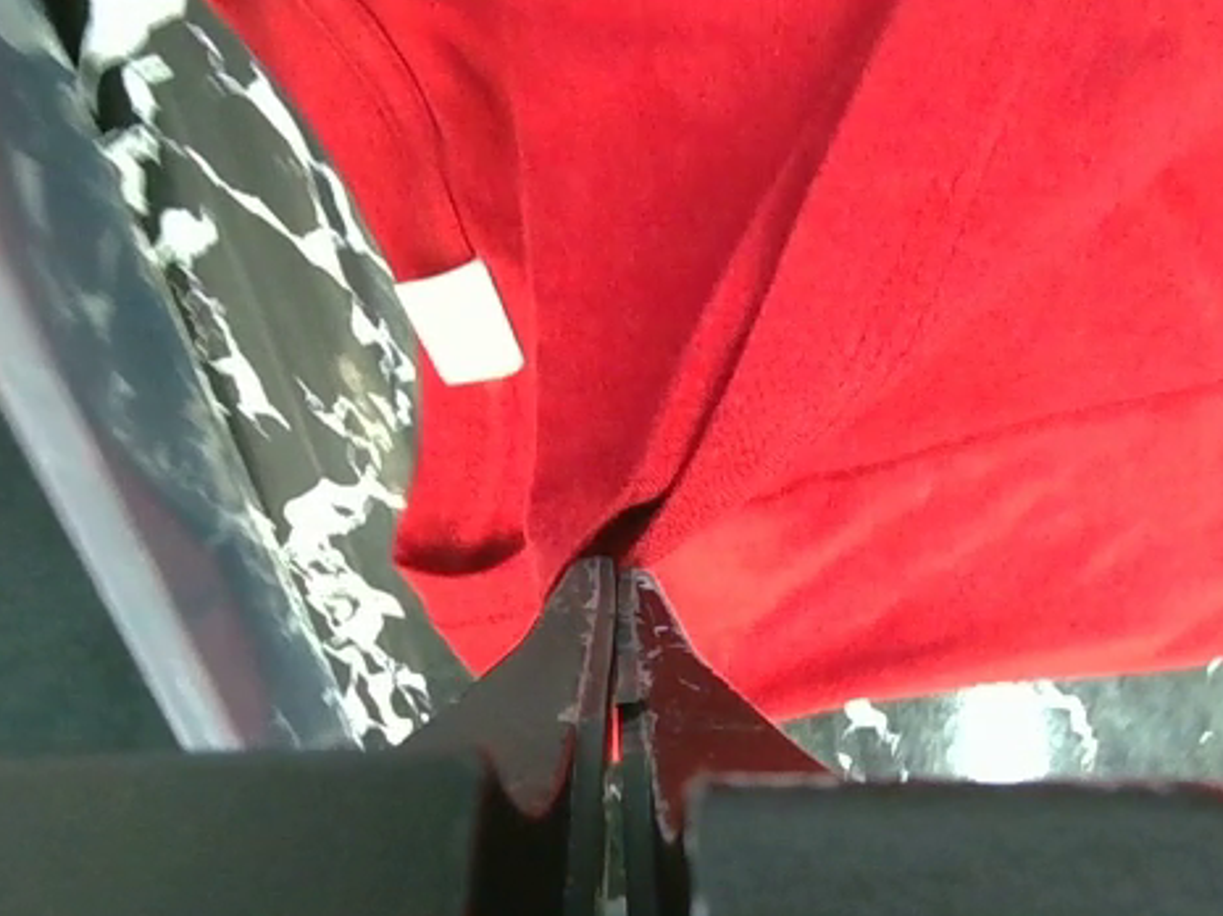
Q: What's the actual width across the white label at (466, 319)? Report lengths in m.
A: 0.021 metres
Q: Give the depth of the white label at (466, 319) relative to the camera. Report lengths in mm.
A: 233 millimetres
